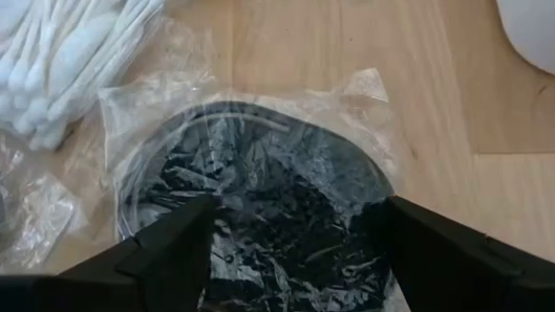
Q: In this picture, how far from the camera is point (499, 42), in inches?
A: approximately 5.6 in
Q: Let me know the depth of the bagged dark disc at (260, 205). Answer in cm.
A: approximately 10.7 cm
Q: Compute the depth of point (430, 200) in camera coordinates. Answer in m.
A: approximately 0.121 m
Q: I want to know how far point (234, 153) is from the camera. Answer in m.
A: approximately 0.110 m
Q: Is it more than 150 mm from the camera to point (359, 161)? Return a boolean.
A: false
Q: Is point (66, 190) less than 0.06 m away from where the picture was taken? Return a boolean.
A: false
